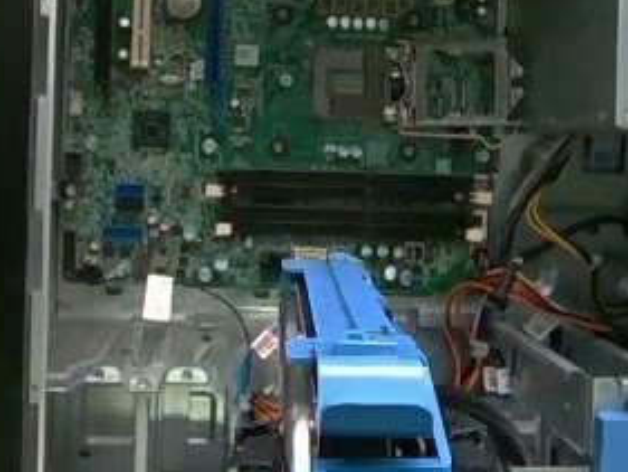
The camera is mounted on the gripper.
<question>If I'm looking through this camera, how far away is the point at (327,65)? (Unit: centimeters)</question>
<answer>49.4 centimeters.</answer>
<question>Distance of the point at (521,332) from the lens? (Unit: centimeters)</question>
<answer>46.4 centimeters.</answer>
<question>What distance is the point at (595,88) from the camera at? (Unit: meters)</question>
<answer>0.390 meters.</answer>
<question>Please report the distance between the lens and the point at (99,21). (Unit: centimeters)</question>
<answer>47.5 centimeters.</answer>
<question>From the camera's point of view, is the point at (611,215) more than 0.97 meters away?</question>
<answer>No.</answer>
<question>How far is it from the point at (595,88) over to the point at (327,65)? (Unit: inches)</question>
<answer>6.3 inches.</answer>
